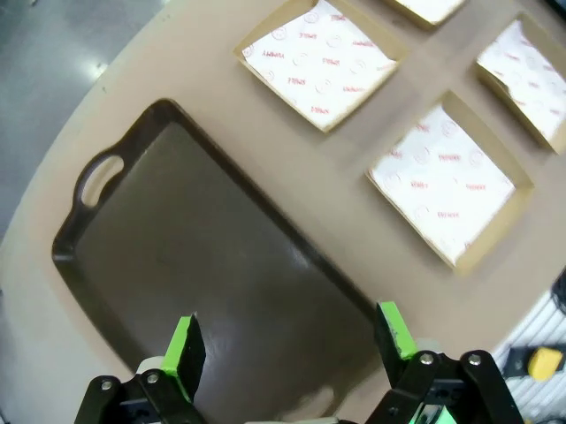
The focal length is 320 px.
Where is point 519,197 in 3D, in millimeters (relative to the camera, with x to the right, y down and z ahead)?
(261, -21, 284)

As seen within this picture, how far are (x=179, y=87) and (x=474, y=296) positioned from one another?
423 millimetres

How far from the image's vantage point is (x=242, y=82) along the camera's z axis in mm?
348

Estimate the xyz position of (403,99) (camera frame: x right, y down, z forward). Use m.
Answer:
(0.131, -0.127, 0.315)

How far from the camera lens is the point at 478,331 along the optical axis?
29.7 centimetres

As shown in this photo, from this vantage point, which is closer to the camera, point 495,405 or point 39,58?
point 495,405

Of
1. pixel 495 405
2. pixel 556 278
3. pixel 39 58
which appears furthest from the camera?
pixel 39 58

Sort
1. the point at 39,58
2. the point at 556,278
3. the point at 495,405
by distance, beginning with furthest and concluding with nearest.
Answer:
the point at 39,58
the point at 556,278
the point at 495,405

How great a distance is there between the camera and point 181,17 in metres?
0.368

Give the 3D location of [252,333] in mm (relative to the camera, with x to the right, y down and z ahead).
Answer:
(-33, 131, 340)

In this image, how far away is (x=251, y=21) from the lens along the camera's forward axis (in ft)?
1.141

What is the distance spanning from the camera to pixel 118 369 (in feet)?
1.244

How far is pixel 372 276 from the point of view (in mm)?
321

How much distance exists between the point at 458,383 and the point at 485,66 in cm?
32.1

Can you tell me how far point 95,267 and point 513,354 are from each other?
2.181 ft

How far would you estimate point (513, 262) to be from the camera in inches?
11.45

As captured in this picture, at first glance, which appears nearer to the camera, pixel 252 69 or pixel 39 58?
pixel 252 69

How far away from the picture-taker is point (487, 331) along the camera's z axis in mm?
295

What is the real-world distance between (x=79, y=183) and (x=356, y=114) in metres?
0.349

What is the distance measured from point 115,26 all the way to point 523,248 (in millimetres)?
1897

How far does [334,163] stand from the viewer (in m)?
0.328

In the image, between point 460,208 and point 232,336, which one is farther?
point 232,336

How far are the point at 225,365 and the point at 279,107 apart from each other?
0.303m
